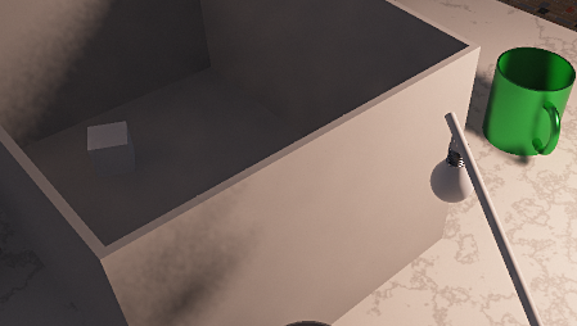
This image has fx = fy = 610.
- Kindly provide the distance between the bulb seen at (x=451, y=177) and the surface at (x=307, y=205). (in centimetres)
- 10.6 cm
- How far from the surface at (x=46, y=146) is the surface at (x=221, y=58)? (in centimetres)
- 22.4 cm
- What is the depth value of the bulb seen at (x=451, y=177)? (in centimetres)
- 34.0 cm
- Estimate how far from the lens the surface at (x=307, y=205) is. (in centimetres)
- 40.7 cm
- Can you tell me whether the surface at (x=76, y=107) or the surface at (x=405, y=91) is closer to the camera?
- the surface at (x=405, y=91)
